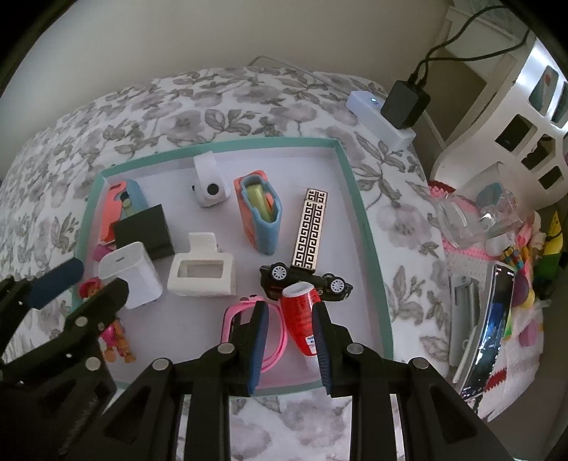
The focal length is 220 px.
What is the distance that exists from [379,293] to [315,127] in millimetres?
225

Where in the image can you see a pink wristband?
(241,319)

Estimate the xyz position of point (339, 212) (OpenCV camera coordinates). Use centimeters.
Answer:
(5.3, -3.9, 21.8)

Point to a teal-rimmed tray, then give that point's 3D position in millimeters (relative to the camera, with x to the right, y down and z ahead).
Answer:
(365, 228), at (71, -20, 190)

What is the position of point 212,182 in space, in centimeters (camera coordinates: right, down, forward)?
(-6.3, -5.7, 17.0)

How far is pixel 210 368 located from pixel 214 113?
318 mm

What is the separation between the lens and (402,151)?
270 mm

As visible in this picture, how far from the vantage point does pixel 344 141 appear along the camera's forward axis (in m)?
0.259

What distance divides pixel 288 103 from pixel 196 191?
20.5cm

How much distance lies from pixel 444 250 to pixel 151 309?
0.340 m

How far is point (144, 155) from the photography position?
0.737 feet

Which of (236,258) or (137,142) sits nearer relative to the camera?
(236,258)

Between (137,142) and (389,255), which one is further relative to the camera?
(137,142)

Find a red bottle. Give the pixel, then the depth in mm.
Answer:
[302,319], 140 mm

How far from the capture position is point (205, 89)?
0.285 metres

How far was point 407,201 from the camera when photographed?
23.7cm

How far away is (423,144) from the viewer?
0.332 meters

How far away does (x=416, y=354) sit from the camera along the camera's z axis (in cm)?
17.7

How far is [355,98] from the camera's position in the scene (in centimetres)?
26.6
